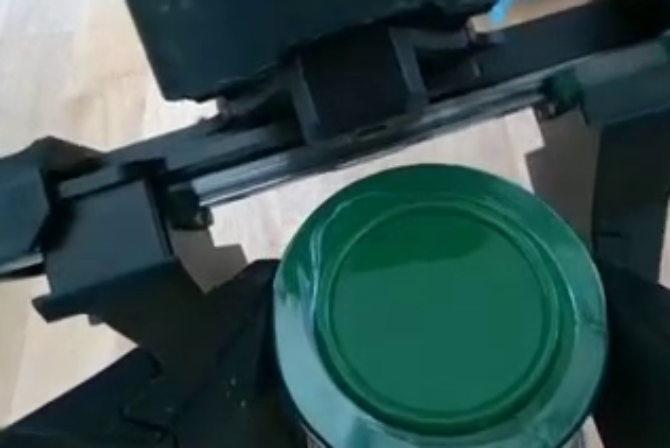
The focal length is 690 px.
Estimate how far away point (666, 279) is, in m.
0.291
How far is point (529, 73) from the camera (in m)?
0.128
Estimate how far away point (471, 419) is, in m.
0.081
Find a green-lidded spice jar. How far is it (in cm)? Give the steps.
Pixel: (439, 319)
Edges: (279, 351), (606, 341)
Span in the image = sqrt((606 - 279)^2 + (351 - 341)^2) = 327 px
True span: about 4.1 cm
Distance = focal length * true span / span in the image = 690 * 4.1 / 327 = 8.7 cm
